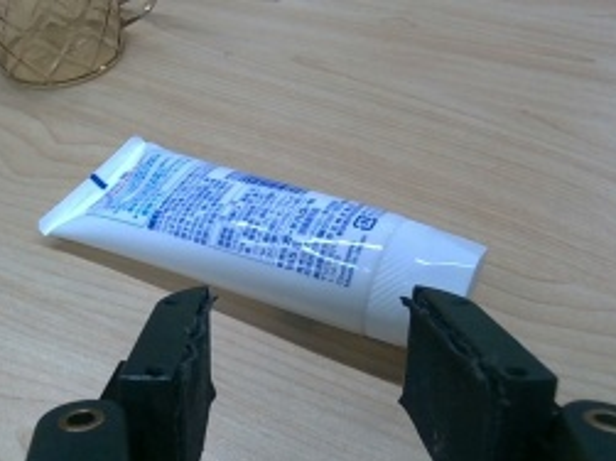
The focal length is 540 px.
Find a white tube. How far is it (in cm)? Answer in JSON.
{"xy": [305, 251], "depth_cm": 16.0}
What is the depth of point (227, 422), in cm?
16.3
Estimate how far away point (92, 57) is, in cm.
27.2
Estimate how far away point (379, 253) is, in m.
0.153
